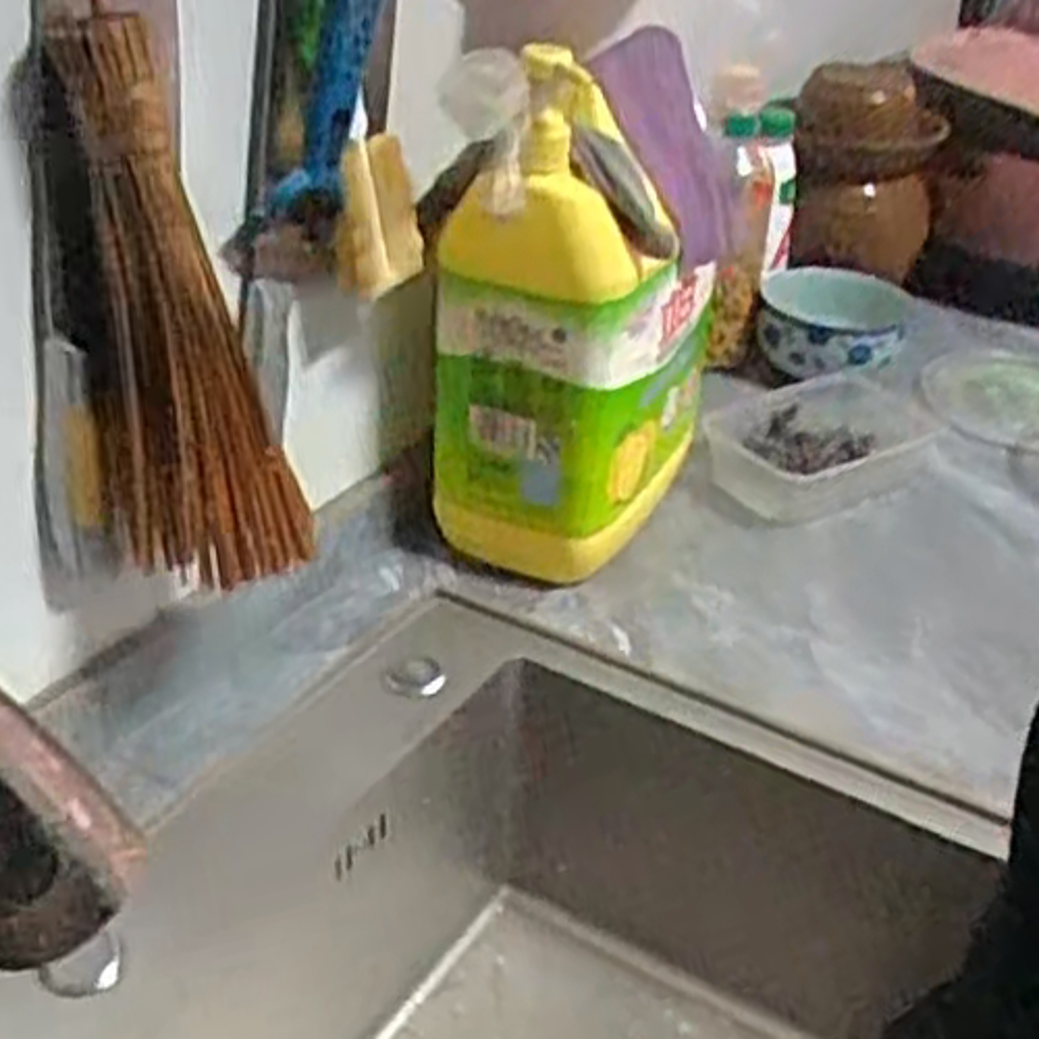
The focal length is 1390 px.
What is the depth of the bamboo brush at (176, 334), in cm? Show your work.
Opposite edges: (52, 21), (241, 584)
Real size across the view ≈ 27.5 cm
Apparent size = sqrt((241 - 52)^2 + (584 - 21)^2) = 594 px
Distance = focal length * real size / apparent size = 1390 * 27.5 / 594 = 64.4 cm
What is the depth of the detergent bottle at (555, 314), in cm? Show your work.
Opposite edges: (565, 47), (565, 585)
Real size across the view ≈ 35.0 cm
Apparent size = 585 - 47 = 538 px
Distance = focal length * real size / apparent size = 1390 * 35.0 / 538 = 90.4 cm
